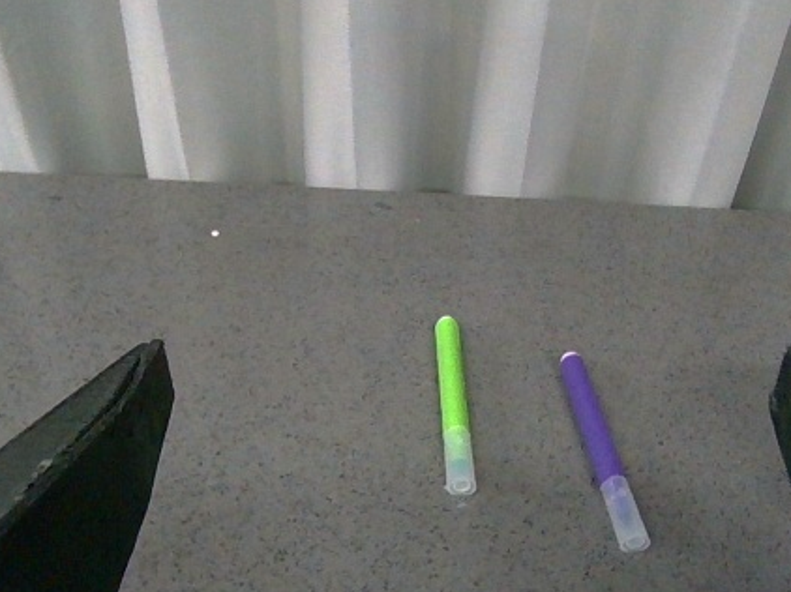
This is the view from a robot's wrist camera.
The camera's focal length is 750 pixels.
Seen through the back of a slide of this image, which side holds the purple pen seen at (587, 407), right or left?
left
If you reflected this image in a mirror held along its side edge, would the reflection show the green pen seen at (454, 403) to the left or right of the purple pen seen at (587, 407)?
right
